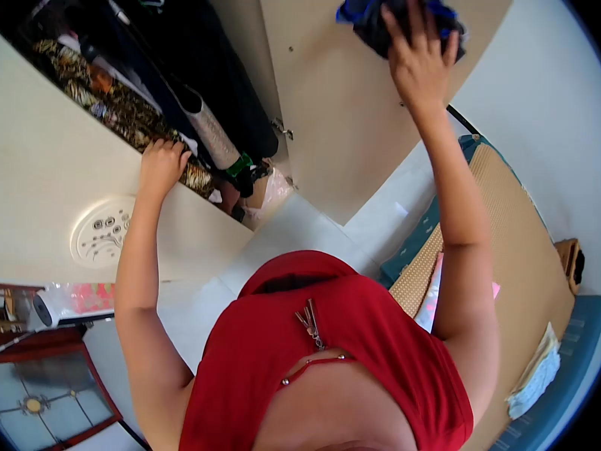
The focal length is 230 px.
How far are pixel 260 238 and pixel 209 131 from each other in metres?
1.114

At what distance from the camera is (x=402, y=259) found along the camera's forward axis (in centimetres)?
122.3

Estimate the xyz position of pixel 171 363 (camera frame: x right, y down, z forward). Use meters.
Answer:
(-0.164, 0.187, 0.229)

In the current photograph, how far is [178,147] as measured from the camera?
1.250 ft

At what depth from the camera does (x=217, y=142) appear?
52.4 centimetres

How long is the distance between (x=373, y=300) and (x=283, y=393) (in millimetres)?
167

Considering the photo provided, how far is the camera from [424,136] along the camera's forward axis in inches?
11.22

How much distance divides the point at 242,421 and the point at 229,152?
1.989 ft

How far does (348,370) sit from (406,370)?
60 mm

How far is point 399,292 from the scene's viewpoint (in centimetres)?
98.4

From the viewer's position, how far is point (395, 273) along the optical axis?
1202 millimetres

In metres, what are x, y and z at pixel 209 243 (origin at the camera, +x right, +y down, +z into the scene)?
(-0.381, 0.077, 0.917)

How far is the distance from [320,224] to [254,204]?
0.472 m

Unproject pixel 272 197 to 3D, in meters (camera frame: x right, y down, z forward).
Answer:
(-0.171, -0.173, 1.415)

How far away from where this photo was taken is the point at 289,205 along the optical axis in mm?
1495

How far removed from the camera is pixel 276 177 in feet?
4.544

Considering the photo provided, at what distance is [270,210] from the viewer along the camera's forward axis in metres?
1.466
